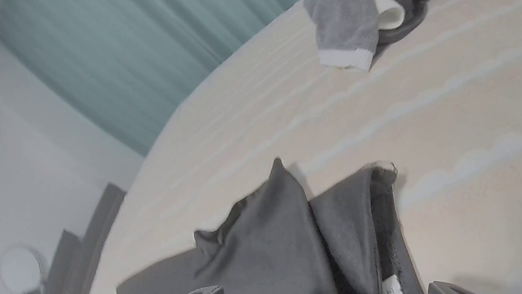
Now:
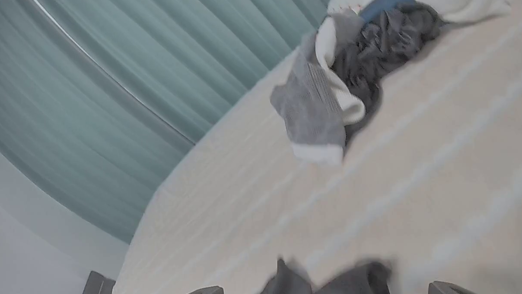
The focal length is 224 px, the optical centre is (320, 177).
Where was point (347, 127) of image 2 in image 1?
[381, 32]
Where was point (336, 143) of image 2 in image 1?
[367, 47]
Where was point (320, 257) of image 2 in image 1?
[326, 161]
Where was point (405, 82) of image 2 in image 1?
[453, 3]
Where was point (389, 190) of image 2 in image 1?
[415, 98]
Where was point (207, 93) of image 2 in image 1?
[240, 12]
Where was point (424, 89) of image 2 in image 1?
[473, 11]
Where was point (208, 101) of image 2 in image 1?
[241, 20]
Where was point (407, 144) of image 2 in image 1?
[445, 56]
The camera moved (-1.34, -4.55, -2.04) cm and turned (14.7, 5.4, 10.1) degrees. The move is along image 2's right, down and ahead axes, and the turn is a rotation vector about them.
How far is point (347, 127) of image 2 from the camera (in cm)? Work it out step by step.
Match in image 1: (381, 32)
Lens distortion: too large to triangulate
Estimated depth ≈ 30.6 cm
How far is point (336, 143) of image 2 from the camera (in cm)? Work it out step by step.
Match in image 1: (367, 47)
Lens distortion: too large to triangulate
Estimated depth ≈ 29.4 cm
